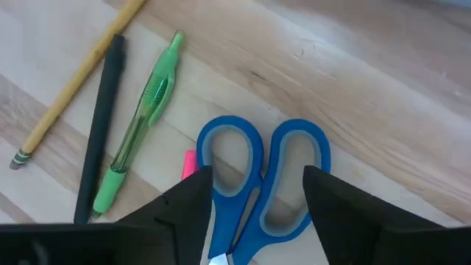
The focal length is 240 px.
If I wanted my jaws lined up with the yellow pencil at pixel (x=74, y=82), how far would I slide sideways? 4.9 in left
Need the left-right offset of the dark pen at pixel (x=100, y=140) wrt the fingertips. 4.1 in left
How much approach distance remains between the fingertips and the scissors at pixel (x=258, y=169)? 1.0 in
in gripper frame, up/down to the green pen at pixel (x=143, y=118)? 0.4 in up
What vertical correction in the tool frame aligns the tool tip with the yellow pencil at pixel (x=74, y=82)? 1.2 in up
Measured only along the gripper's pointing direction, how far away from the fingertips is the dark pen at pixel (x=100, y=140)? 2.2 in
